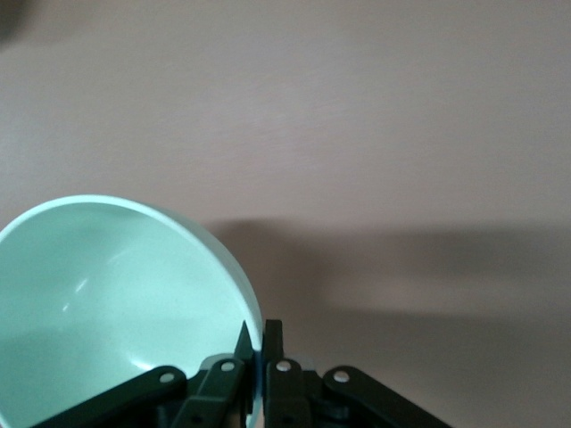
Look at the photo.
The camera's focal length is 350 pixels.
- Which is at less depth: the surface at [4, 138] or the surface at [492, 145]?
- I'd say the surface at [492, 145].
- Tell me whether the surface at [459, 348] is closer to the camera than the green bowl near [108, 295].
- No
- Work out how far the surface at [211, 92] is from the camera's viewpoint.
- Its depth is about 24.3 cm.
- How far from the camera would you say the surface at [169, 235] is?
- About 17.4 cm.
- In terms of distance to the camera, which is greater: the surface at [221, 123] or the surface at [199, 349]?
- It's the surface at [221, 123].
